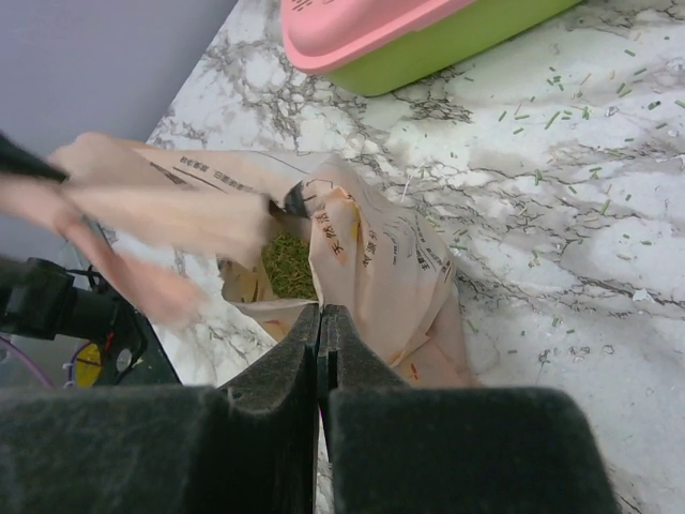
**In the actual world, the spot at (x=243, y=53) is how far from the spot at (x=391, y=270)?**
564 mm

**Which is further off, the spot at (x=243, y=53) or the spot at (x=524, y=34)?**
the spot at (x=243, y=53)

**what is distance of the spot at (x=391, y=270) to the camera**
196 mm

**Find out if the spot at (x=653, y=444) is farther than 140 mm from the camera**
yep

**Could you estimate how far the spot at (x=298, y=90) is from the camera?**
516 mm

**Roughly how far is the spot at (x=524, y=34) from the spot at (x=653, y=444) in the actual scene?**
318 mm

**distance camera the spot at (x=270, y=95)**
547 mm

